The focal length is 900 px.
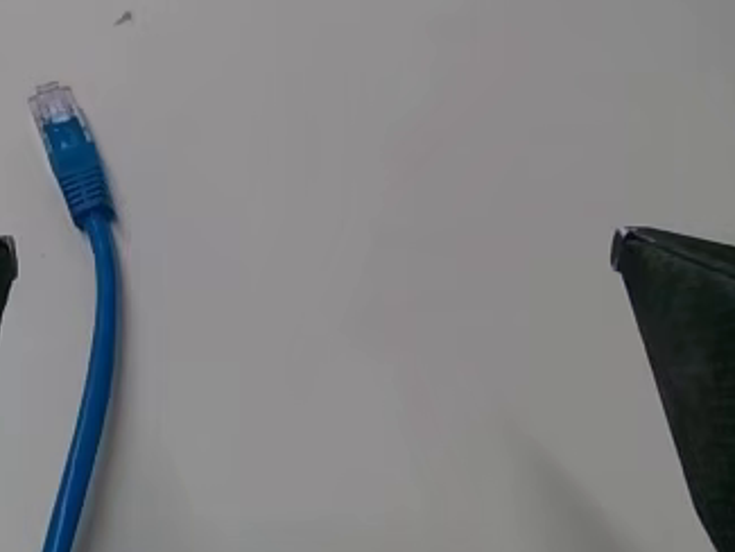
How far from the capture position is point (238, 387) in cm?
17.7

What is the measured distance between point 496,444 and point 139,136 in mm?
106

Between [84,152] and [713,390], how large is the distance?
147 mm

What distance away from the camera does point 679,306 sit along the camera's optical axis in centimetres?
9.6

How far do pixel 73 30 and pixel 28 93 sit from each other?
0.084 feet

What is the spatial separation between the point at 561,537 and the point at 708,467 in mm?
77

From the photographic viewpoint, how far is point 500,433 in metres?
0.175

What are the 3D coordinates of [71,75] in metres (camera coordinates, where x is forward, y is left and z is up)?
(0.216, 0.075, 0.051)

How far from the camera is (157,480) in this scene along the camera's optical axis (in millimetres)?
165

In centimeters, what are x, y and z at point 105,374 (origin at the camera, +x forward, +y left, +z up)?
(17.0, 5.0, -1.9)

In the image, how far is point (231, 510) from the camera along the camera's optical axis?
0.164 metres

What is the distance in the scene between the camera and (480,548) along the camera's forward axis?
6.47 inches

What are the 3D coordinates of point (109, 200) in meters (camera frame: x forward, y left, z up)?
(0.195, 0.058, 0.017)

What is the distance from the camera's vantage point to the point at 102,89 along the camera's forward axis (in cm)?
21.5

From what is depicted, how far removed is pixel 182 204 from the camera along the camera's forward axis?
0.655ft

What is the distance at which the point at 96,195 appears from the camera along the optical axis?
190mm
